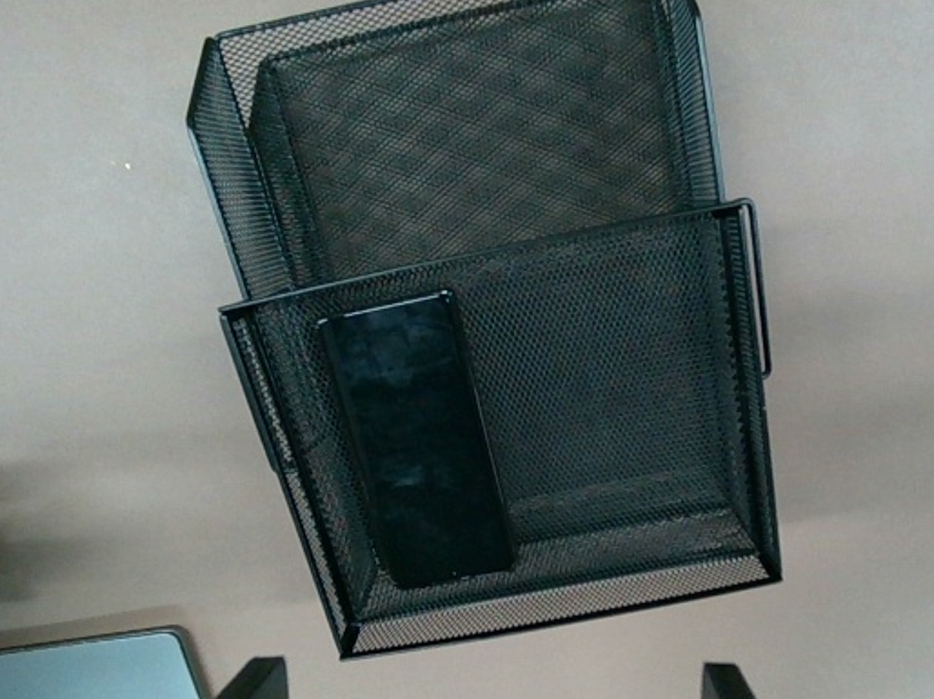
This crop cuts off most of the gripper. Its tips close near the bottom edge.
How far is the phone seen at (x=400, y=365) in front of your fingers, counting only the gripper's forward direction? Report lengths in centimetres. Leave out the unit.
19.6
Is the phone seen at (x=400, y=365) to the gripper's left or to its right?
left
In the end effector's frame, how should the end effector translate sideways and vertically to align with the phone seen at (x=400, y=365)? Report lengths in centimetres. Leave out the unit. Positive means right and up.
-6.1, 6.7
